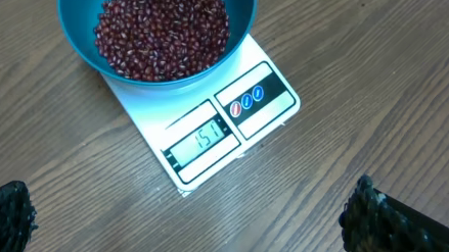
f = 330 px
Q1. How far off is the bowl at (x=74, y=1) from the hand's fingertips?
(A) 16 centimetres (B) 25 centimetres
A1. (B) 25 centimetres

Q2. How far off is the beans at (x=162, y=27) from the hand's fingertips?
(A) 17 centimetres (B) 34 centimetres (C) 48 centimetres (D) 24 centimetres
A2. (D) 24 centimetres

